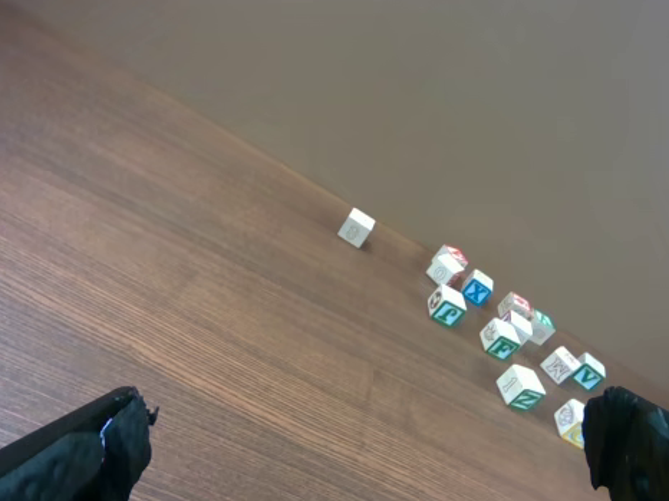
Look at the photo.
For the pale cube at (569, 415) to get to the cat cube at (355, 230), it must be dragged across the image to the left.
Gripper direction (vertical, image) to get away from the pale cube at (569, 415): up.
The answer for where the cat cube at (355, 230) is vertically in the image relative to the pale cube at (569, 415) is up.
